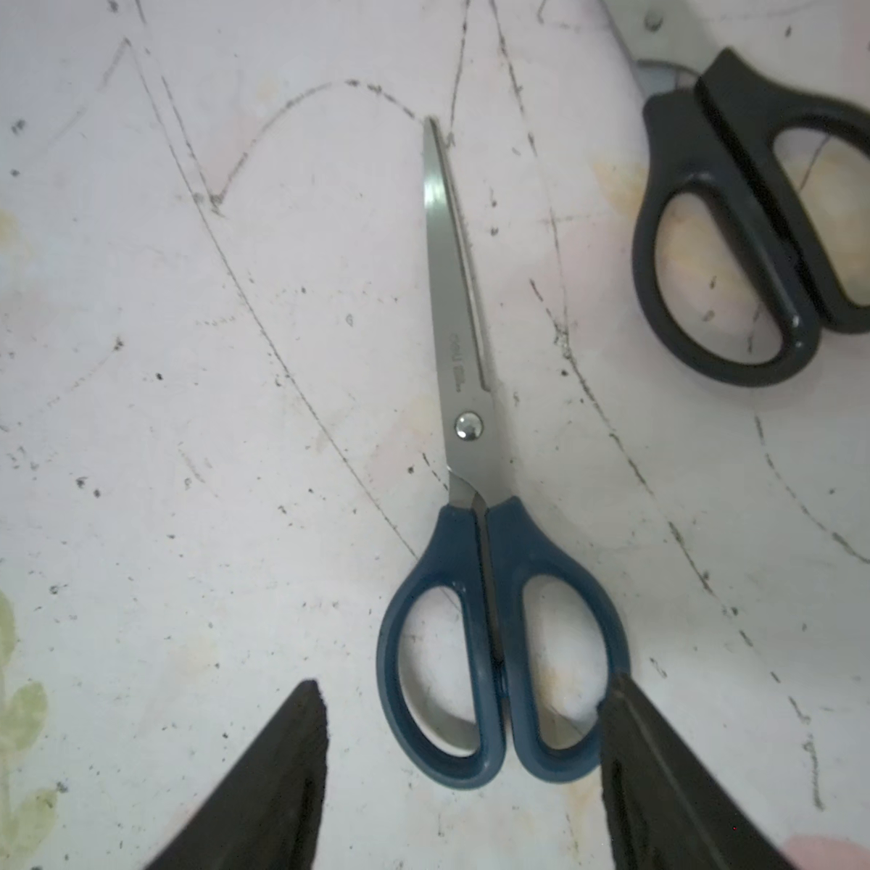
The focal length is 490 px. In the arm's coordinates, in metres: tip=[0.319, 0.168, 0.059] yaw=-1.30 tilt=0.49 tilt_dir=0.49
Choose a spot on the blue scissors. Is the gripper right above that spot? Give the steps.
Blue scissors: pixel (466, 421)
Where the gripper would land: (476, 633)
Gap right in the picture ≈ -0.004 m
Gap up in the picture ≈ 0.052 m
Picture right, in the arm's axes = (cos(yaw), sin(yaw)) = (cos(-1.30), sin(-1.30)) = (0.267, -0.964)
Picture up, in the arm's axes = (-sin(yaw), cos(yaw)) = (0.964, 0.267)
Move = gap right * picture right + gap up * picture up = -0.004 * (0.267, -0.964) + 0.052 * (0.964, 0.267) = (0.049, 0.018) m
Goal = tip + move = (0.319, 0.168) + (0.049, 0.018) = (0.368, 0.186) m
Length of the move = sqrt(0.049^2 + 0.018^2) = 0.052 m
Lined up (within 0.02 m)? 0.052 >= 0.02, so no
